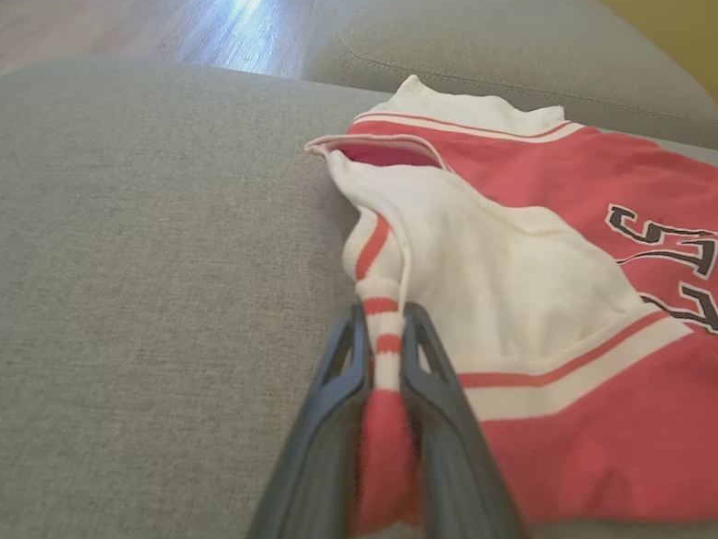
The depth of the surface at column 657, row 198 is 251 millimeters.
The depth of the surface at column 325, row 443 is 68 millimeters.
The depth of the surface at column 530, row 185 is 243 millimeters.
The depth of the surface at column 573, row 533 is 129 millimeters.
The depth of the surface at column 630, row 534 is 130 millimeters.
The depth of the surface at column 166, row 222 is 200 millimeters.
The surface at column 657, row 198 and the surface at column 573, row 533 sit about 204 millimeters from each other.
The image puts the surface at column 132, row 515 at a depth of 120 millimeters.
